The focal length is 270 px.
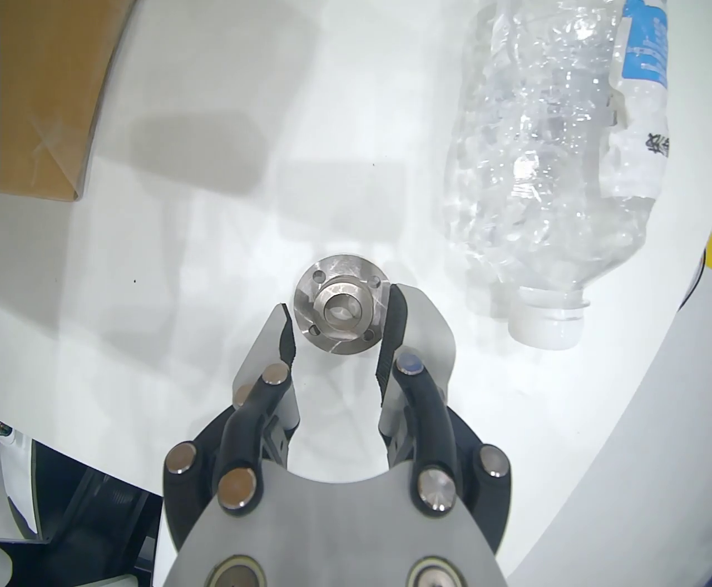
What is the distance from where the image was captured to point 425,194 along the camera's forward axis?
14.8cm

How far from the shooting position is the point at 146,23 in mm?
139

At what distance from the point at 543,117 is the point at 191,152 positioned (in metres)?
0.174

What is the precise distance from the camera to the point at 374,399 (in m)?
0.172

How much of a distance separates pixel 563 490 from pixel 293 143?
286 mm

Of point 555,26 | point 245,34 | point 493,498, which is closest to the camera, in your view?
point 493,498

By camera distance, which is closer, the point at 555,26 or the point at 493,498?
the point at 493,498

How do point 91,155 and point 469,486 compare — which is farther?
point 91,155

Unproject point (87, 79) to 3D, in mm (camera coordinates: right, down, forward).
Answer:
(-137, -111, 127)

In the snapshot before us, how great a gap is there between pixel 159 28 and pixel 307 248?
0.499 feet

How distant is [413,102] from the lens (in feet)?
0.460

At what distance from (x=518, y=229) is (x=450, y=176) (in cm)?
5.0

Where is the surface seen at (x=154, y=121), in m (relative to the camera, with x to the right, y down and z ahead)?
(-0.112, -0.098, 0.149)

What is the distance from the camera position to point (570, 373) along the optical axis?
0.537 ft

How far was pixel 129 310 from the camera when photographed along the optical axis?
17.1cm

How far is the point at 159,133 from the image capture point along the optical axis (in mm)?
150

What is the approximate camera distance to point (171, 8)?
0.449ft
